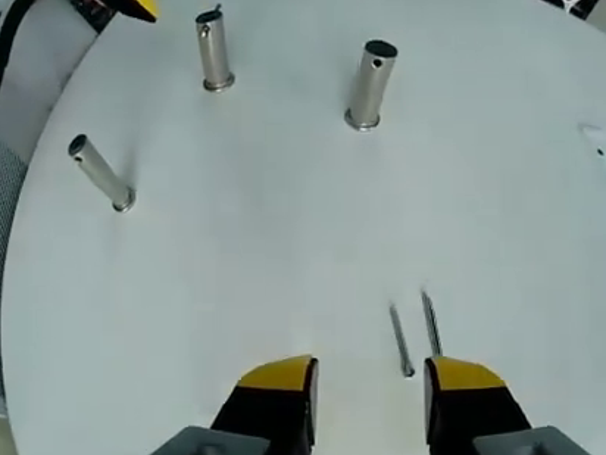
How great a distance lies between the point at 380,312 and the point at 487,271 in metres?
0.074

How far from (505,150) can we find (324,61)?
170 millimetres

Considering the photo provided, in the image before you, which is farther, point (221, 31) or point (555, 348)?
point (221, 31)

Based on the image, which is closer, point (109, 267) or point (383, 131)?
point (109, 267)

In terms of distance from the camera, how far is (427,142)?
8.10 inches

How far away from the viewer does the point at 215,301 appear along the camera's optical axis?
16.1 centimetres

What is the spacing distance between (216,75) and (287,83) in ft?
0.186

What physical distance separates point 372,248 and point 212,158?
11.8 cm

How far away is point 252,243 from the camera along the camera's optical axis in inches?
6.86

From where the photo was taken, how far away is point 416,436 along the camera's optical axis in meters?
0.129

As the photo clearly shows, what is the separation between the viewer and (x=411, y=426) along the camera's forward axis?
13.2 centimetres

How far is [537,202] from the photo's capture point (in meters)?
0.186

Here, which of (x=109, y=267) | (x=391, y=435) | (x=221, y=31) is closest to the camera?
(x=391, y=435)

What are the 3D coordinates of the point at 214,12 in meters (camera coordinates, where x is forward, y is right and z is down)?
(0.176, -0.070, -0.149)

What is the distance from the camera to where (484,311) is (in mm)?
156

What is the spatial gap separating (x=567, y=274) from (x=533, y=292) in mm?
40

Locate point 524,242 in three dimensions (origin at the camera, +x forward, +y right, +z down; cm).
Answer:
(17.3, 14.9, 1.1)

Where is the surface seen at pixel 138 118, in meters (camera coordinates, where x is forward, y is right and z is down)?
(0.216, -0.135, -0.085)

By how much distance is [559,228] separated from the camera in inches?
6.97

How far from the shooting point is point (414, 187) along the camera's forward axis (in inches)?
7.45

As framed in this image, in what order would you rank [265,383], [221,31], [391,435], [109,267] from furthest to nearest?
[221,31] > [109,267] > [391,435] > [265,383]
